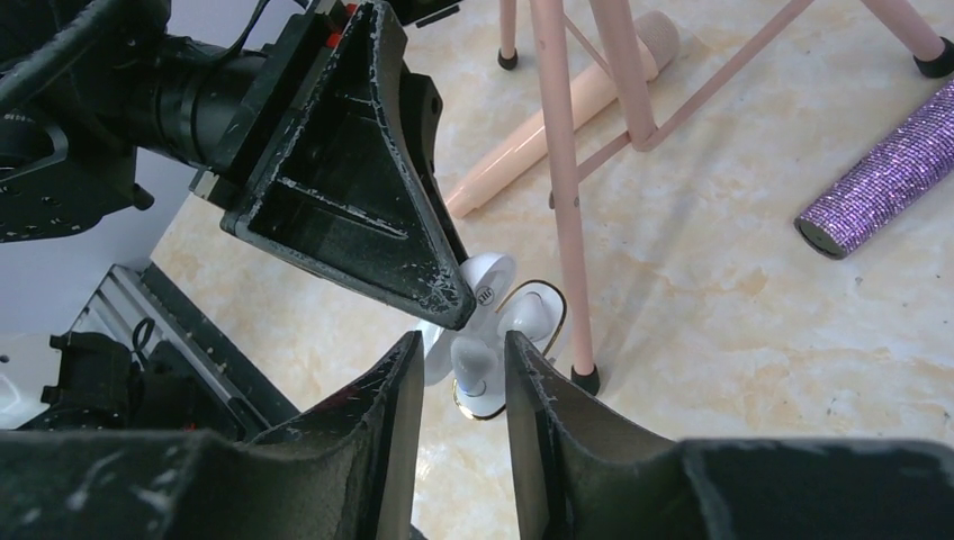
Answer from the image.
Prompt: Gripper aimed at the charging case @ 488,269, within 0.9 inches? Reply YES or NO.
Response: YES

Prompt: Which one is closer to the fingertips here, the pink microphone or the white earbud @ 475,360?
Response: Closer one's the white earbud.

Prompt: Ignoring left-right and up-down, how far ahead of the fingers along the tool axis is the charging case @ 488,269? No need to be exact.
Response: About 1 inch, forward only.

